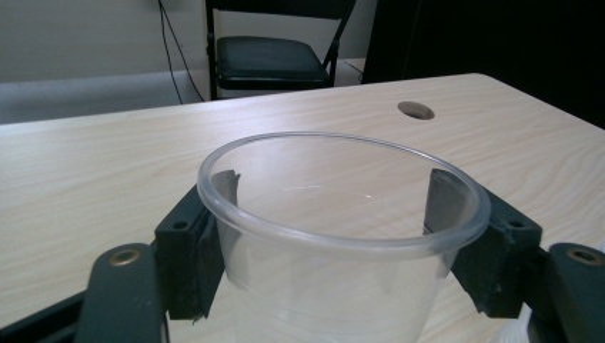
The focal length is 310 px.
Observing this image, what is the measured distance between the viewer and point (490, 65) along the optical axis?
1067mm

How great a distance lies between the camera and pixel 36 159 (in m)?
0.248

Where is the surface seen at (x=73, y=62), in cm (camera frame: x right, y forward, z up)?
(-82.9, 111.0, 39.6)

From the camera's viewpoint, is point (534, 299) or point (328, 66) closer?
point (534, 299)

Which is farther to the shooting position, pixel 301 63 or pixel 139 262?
pixel 301 63

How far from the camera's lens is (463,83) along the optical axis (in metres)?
0.512

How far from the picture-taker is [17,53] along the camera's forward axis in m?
1.034

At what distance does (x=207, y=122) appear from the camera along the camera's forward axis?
0.321 metres

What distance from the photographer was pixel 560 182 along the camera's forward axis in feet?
1.052

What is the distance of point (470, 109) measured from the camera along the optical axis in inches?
17.06

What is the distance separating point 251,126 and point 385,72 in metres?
1.289

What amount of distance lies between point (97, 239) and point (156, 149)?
100 mm

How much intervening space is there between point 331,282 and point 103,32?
4.453ft

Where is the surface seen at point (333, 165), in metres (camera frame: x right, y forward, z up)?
(0.012, 0.128, 0.003)

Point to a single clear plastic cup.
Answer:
(343, 247)

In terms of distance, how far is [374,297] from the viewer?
6.3 cm

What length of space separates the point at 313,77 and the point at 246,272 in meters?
1.050

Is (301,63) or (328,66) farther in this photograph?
(328,66)
